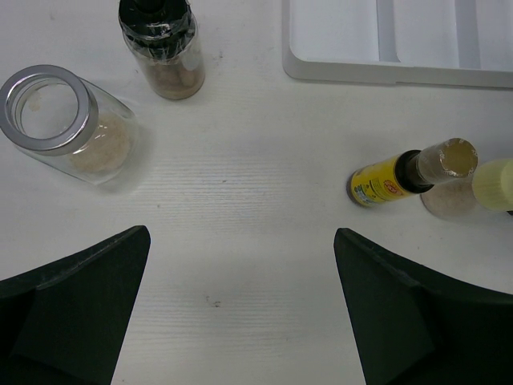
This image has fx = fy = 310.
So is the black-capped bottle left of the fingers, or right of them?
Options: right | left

left

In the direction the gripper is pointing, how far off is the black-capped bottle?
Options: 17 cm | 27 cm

17 cm

